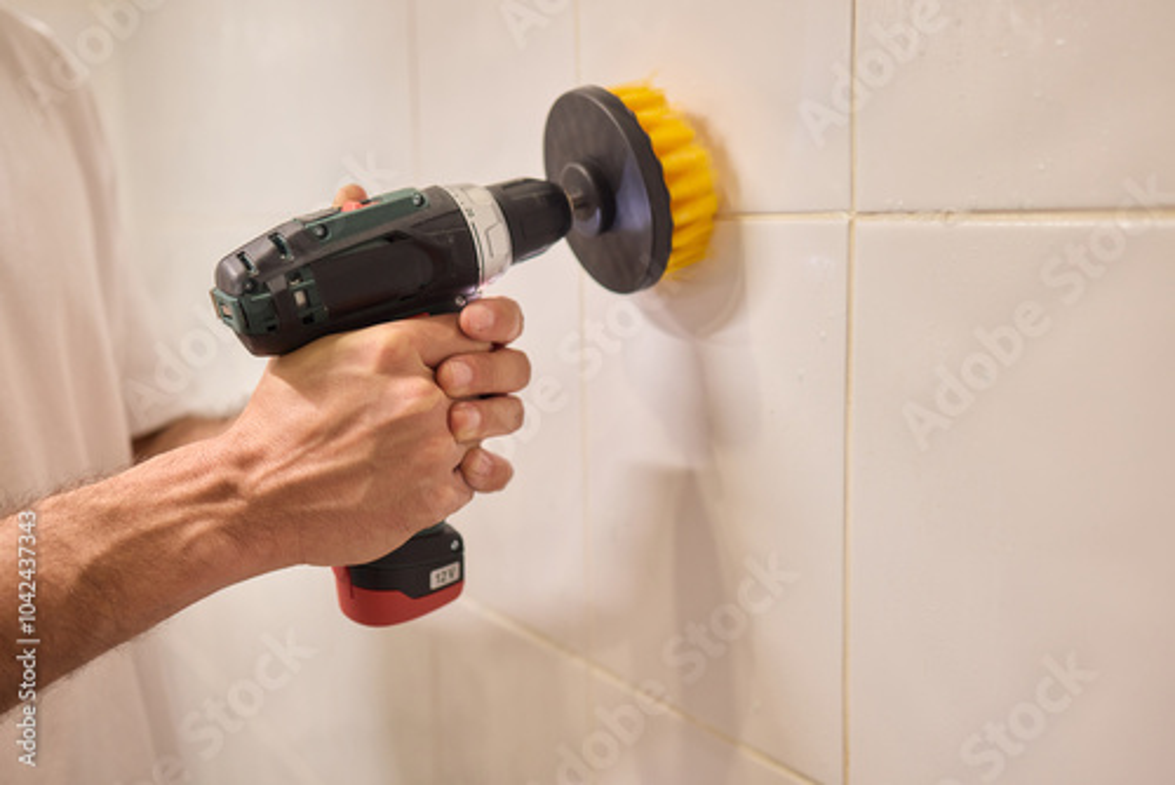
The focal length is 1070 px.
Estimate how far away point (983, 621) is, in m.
0.441
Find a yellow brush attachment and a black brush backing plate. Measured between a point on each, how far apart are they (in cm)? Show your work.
Yellow brush attachment: pixel (677, 172), depth ≈ 51.1 cm
Black brush backing plate: pixel (616, 184), depth ≈ 52.1 cm
Gap across the image ≈ 2.9 cm
Depth gap = 52.1 - 51.1 = 1.0 cm
Total distance = √(gap across the image² + depth gap²) = √(2.9² + 1.0²) = 3.1 cm
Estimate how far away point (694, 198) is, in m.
0.511
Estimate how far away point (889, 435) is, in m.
0.464
